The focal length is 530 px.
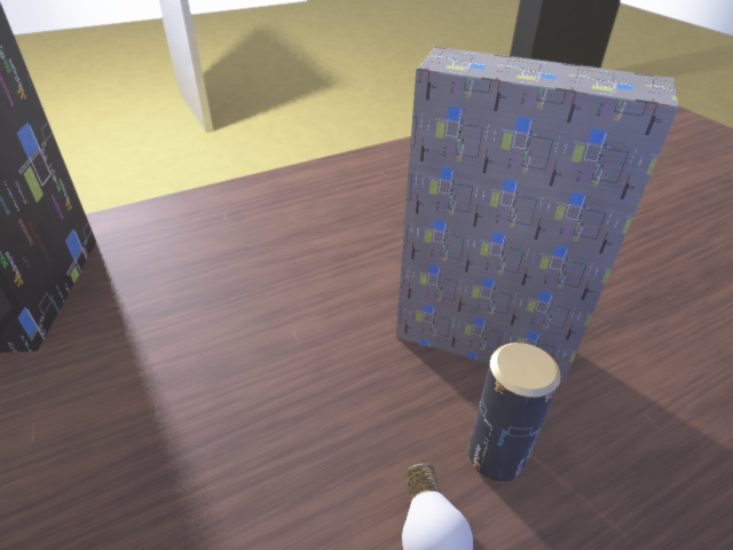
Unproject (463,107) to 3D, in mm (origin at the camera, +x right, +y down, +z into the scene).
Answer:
(76, -131, 412)

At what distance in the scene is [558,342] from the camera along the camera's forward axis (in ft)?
1.721

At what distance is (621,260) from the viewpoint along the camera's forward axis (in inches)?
28.32

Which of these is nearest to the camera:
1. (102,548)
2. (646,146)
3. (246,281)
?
(646,146)

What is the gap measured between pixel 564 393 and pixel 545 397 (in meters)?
0.177

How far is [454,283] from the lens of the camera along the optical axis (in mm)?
525

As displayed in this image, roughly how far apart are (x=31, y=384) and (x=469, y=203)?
48.2 centimetres

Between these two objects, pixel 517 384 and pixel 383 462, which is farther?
pixel 383 462

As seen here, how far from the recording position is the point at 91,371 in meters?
0.562

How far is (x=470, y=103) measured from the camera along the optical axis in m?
0.408

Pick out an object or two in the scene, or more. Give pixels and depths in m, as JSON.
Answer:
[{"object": "box", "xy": [520, 197], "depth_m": 0.442}, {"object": "bulb", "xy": [432, 516], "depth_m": 0.397}, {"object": "can", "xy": [512, 410], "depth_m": 0.403}]

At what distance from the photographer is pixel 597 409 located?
0.535 m

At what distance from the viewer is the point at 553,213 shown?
1.445 ft

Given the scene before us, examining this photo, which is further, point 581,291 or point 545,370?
point 581,291

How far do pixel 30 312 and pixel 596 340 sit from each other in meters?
0.631

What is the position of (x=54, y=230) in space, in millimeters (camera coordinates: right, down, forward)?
(-370, -52, 623)

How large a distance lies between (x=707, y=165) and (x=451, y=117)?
0.737 meters

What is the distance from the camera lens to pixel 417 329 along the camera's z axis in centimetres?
58.4
